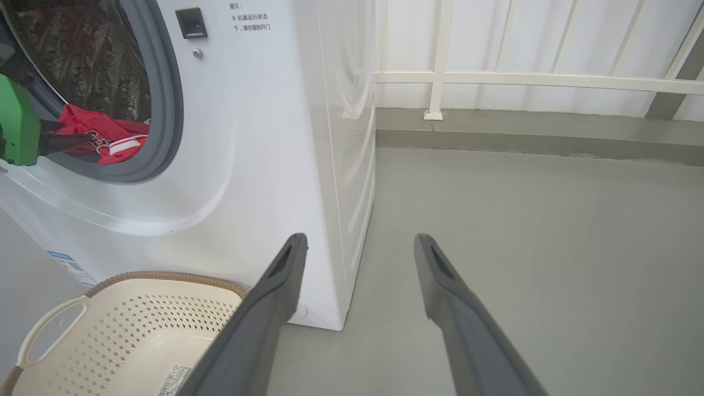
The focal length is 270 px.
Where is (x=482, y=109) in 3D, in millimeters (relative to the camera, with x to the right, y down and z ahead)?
(571, -470, 1149)

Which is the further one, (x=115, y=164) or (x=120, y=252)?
(x=120, y=252)

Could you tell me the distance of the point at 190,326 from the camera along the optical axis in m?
0.50

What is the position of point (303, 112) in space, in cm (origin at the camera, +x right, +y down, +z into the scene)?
(-4.0, -9.0, 22.8)

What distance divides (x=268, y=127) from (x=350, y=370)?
1.296ft

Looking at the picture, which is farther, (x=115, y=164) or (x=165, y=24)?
(x=115, y=164)

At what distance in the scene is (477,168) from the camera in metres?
0.92

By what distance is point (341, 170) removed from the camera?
0.36 metres

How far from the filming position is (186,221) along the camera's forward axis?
36.3 centimetres

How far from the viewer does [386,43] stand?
106.1cm

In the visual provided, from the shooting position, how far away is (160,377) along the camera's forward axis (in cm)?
44.4

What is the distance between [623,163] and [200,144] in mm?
1262

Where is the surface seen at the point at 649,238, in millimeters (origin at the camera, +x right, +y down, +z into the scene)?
(730, 50, 618)

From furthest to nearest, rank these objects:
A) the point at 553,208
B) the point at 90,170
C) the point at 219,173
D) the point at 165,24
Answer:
the point at 553,208 → the point at 90,170 → the point at 219,173 → the point at 165,24

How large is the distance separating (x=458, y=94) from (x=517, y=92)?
8.90 inches

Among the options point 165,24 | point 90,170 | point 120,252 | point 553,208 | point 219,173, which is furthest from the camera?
point 553,208

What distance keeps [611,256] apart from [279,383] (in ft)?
2.44

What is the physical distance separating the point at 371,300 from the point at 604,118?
3.960ft

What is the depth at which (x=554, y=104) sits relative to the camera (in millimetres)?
1064

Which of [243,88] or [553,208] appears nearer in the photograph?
[243,88]

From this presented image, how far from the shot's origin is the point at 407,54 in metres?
1.07

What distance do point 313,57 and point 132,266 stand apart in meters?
0.47

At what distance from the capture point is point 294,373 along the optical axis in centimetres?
44.4
